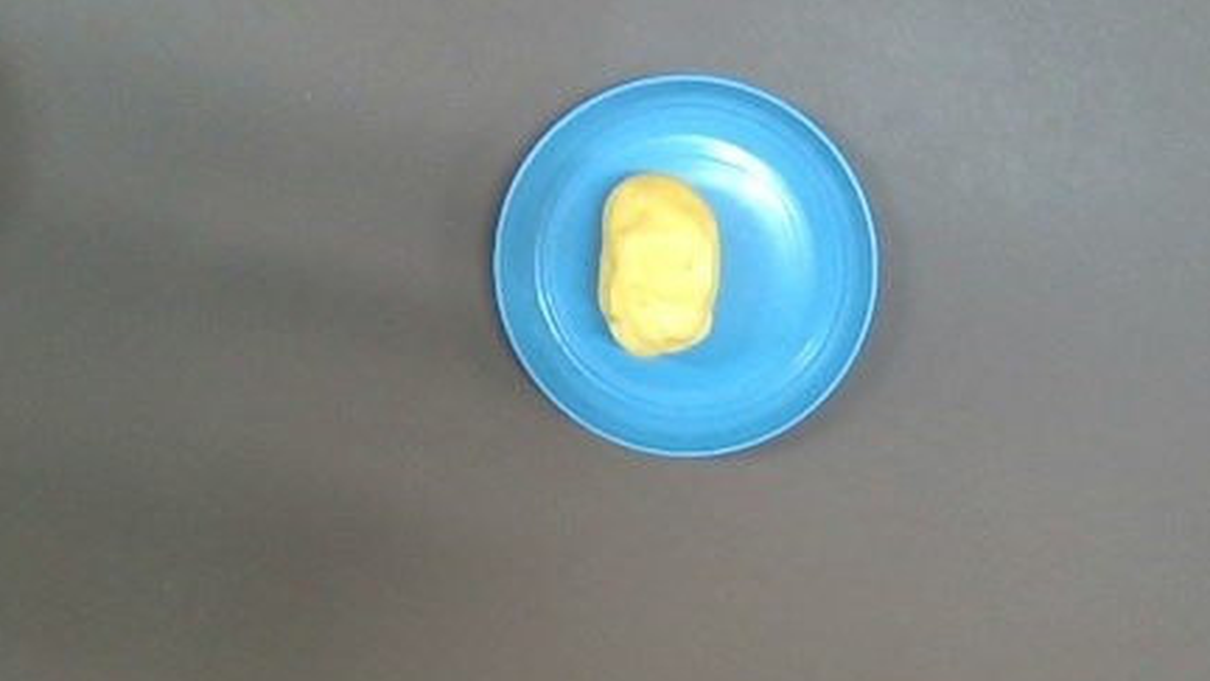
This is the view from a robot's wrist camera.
Q: If the potato located at (659,267) and the plate located at (808,284) were each laid flat in a case, which would need the longer case, the plate located at (808,284) or the potato located at (659,267)?
[A] the potato
[B] the plate
A: [B] the plate
Q: Which of the potato located at (659,267) or the plate located at (808,284) would a compact lightbox less easily hold for photographing?
[A] the potato
[B] the plate
A: [B] the plate
